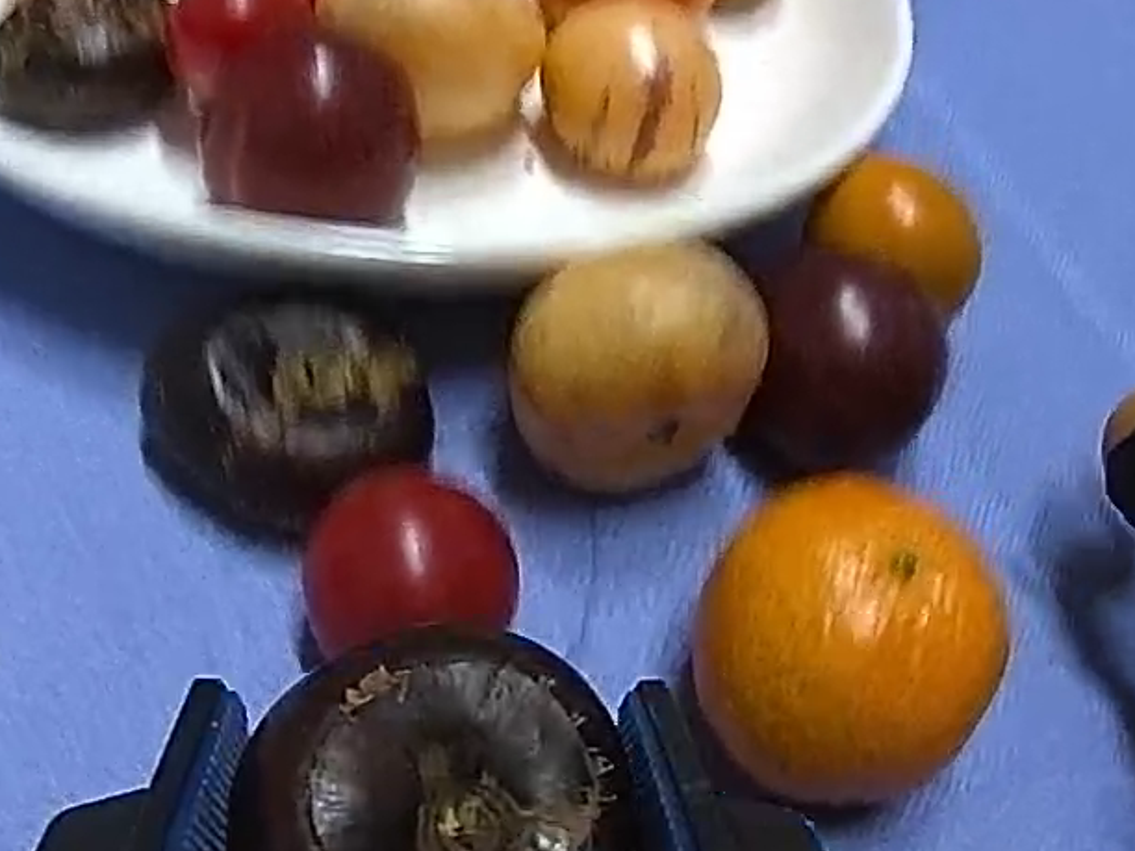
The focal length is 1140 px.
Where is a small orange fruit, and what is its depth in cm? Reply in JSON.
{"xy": [898, 232], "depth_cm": 20.1}
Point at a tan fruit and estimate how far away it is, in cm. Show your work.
Location: (638, 368)
Edges: (507, 390), (766, 357)
Apparent span = √((766 − 507)² + (390 − 357)²) = 261 px
True span ≈ 4.1 cm
Depth = focal length × true span ÷ apparent span = 1140 × 4.1 ÷ 261 = 17.9 cm
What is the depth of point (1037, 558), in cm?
19.5
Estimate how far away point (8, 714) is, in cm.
16.0
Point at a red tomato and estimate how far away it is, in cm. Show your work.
Location: (412, 562)
Edges: (300, 575), (508, 536)
Apparent span = √((508 − 300)² + (575 − 536)²) = 212 px
True span ≈ 3.0 cm
Depth = focal length × true span ÷ apparent span = 1140 × 3.0 ÷ 212 = 16.1 cm
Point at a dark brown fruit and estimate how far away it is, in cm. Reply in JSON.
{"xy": [434, 822], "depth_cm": 9.8}
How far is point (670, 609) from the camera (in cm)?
18.2
